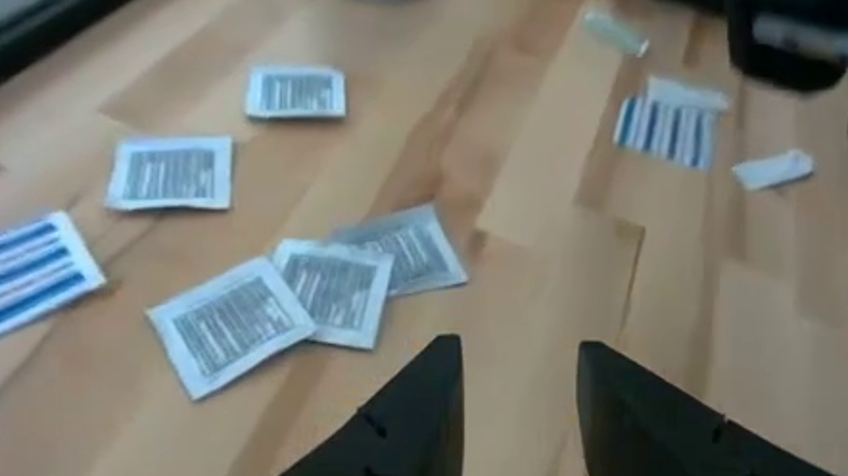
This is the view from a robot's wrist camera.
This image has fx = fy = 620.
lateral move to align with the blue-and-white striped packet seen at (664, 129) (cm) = right by 11.5
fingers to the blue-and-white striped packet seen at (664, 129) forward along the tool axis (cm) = 31.4
